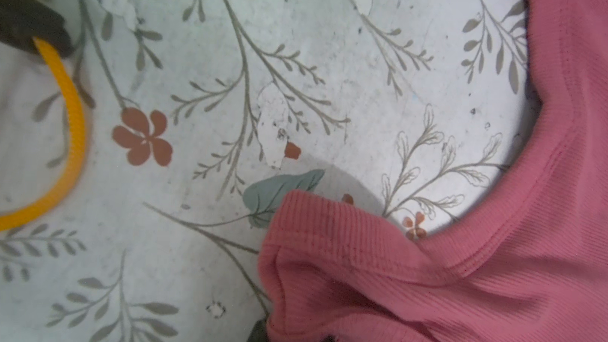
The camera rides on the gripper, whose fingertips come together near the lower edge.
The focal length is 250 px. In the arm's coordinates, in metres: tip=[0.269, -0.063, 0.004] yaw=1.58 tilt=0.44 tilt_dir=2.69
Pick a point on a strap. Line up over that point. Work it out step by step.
Strap: pixel (2, 222)
Where the gripper would land: (290, 335)
Gap right in the image ~ -0.085 m
Gap up in the image ~ 0.044 m
Image right, in the arm's axes = (cos(yaw), sin(yaw)) = (cos(1.58), sin(1.58)) = (-0.009, 1.000)
Image up, in the arm's axes = (-sin(yaw), cos(yaw)) = (-1.000, -0.009)
Move = gap right * image right + gap up * image up = -0.085 * (-0.009, 1.000) + 0.044 * (-1.000, -0.009) = (-0.043, -0.085) m
New position = tip + move = (0.269, -0.063) + (-0.043, -0.085) = (0.226, -0.148) m
Length of the move = sqrt((-0.043)**2 + (-0.085)**2) = 0.095 m
Lined up before the move (within 0.02 m)? 0.095 >= 0.02, so no
